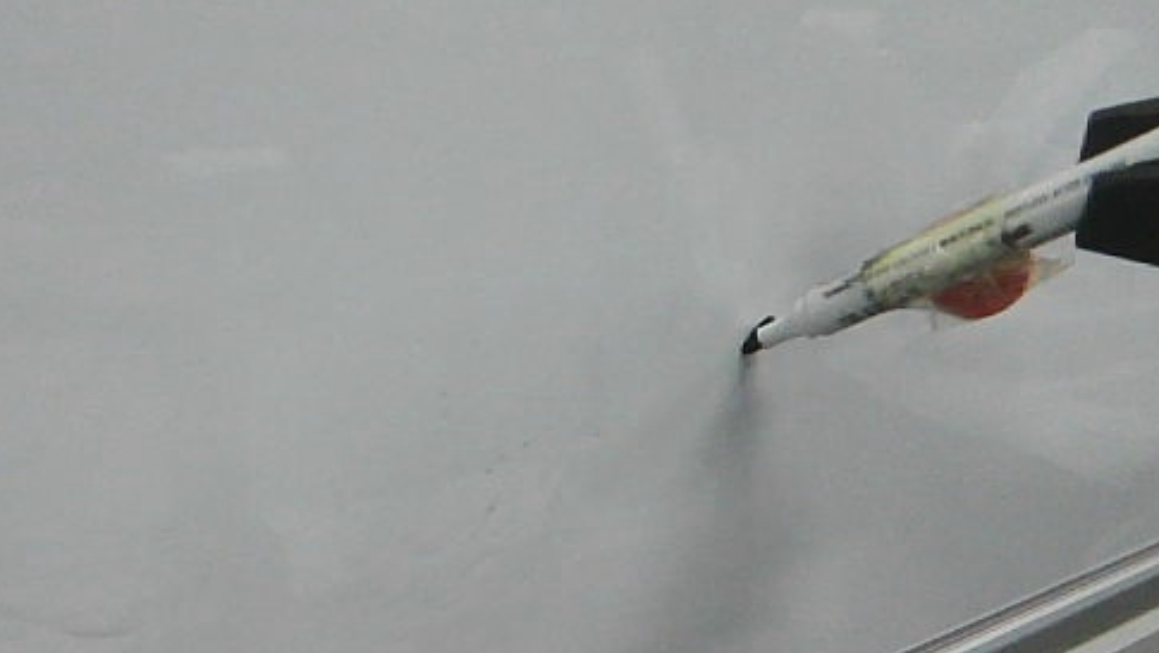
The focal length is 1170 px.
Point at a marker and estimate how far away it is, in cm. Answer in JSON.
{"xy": [990, 235], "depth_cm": 30.4}
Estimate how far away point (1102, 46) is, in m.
0.400
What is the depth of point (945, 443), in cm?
43.6
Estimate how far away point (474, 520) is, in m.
0.323
